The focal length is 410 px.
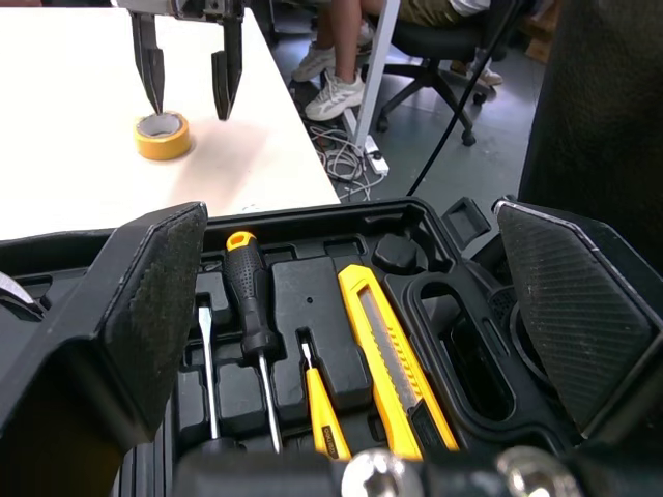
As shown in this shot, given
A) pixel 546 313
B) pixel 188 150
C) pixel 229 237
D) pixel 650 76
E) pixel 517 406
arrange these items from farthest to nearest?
1. pixel 188 150
2. pixel 229 237
3. pixel 517 406
4. pixel 650 76
5. pixel 546 313

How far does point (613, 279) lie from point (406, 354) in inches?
6.87

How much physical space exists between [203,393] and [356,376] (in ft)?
0.25

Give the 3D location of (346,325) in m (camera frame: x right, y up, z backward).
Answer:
(0.009, -0.045, -0.235)

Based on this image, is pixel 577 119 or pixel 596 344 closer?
pixel 596 344

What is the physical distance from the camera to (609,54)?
0.17m

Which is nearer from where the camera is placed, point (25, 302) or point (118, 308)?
point (118, 308)

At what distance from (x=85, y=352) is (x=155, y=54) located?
0.34 meters

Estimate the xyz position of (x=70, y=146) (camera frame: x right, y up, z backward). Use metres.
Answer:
(-0.229, 0.088, -0.353)

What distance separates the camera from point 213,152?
0.37 m

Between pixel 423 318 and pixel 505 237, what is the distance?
0.15 metres

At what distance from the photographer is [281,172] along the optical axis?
0.36 m

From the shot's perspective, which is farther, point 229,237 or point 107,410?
point 229,237

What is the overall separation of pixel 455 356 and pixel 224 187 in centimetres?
22.1

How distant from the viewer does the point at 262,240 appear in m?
0.27

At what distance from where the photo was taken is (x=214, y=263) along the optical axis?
265mm

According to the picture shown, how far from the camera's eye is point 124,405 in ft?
0.20

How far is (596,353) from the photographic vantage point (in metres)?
0.07

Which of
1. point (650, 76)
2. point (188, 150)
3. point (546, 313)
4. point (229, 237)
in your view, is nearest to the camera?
point (546, 313)

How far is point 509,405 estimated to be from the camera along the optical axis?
20.9 centimetres

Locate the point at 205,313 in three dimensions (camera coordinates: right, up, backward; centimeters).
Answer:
(-7.1, -3.7, -22.8)

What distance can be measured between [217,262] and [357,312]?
0.10 meters

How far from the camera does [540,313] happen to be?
8.2 cm
